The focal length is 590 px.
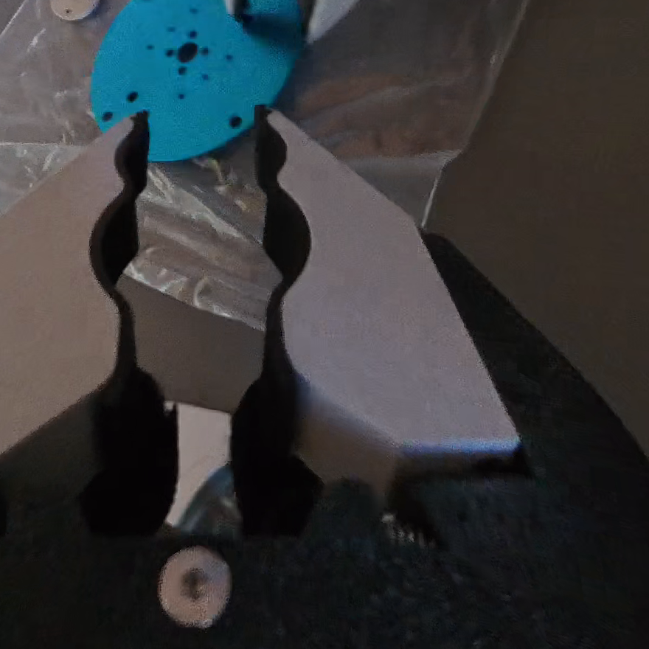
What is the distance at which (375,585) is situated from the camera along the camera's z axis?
0.059 metres

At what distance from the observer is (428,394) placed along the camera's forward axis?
3.07 inches

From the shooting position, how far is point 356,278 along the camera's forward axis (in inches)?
3.54

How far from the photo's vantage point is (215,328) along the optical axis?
0.582 ft

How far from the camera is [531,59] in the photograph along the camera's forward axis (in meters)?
0.171

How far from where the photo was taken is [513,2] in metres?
0.173

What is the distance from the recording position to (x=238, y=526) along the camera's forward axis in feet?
0.563

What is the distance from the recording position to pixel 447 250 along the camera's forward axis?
0.097 metres
